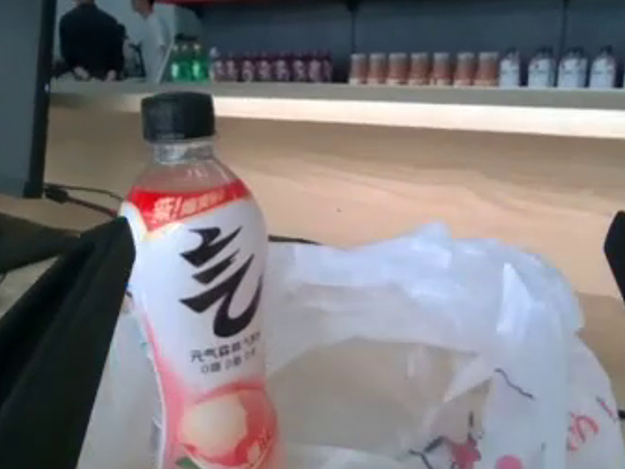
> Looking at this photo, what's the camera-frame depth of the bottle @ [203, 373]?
The depth is 27.3 cm.
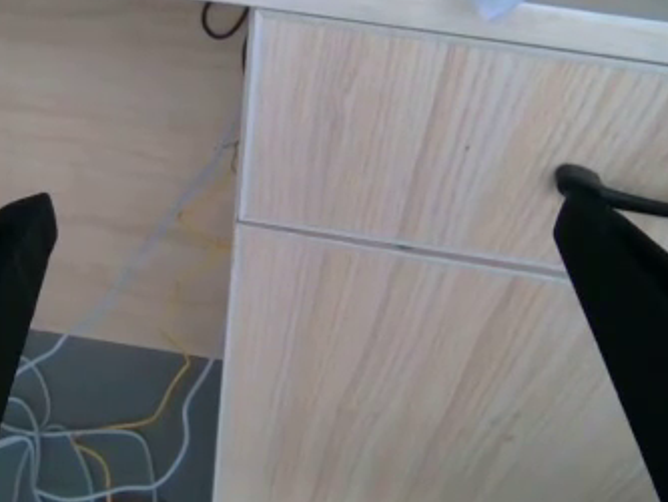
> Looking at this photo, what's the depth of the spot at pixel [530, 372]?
The depth is 44.6 cm.
